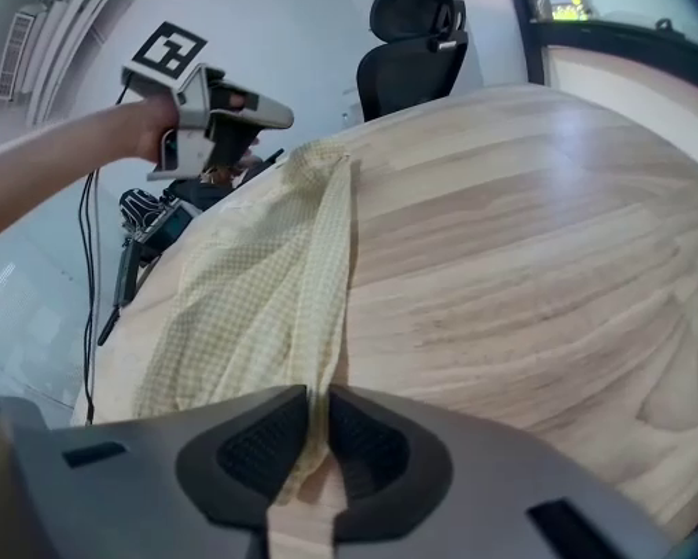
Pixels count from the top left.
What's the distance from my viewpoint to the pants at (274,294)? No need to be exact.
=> 15 cm
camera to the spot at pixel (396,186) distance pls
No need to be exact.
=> 22 cm
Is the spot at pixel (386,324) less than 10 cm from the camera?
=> no
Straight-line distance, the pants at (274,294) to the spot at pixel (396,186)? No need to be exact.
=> 17 cm
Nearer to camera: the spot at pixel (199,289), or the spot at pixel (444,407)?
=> the spot at pixel (444,407)
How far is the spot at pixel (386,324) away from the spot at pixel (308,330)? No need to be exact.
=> 5 cm
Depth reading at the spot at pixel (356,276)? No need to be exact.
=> 16 cm
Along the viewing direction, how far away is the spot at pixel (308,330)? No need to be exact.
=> 13 cm
